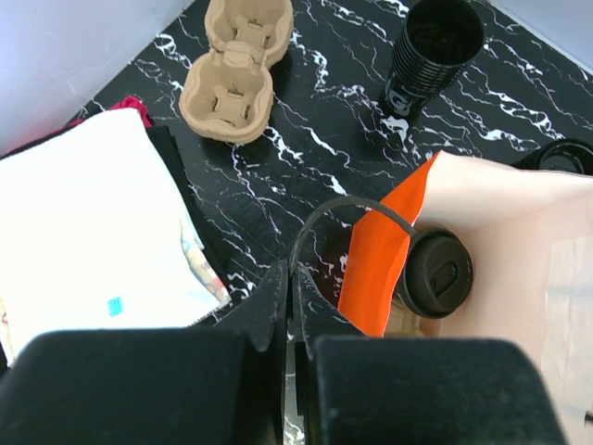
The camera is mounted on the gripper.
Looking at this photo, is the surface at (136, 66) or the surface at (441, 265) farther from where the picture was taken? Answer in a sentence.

Ranking the surface at (136, 66) and the surface at (441, 265) by depth, the farther comes out as the surface at (136, 66).

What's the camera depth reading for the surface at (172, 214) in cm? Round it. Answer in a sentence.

Measured from the camera, the surface at (172, 214) is 43 centimeters away.

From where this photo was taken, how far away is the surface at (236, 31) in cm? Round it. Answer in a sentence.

Along the camera's viewing axis, the surface at (236, 31) is 50 centimeters out.

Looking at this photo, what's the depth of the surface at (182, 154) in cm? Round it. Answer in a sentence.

The surface at (182, 154) is at a depth of 49 centimeters.

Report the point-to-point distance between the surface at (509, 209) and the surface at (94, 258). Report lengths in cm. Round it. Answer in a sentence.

As the crow flies, the surface at (509, 209) to the surface at (94, 258) is 43 centimeters.

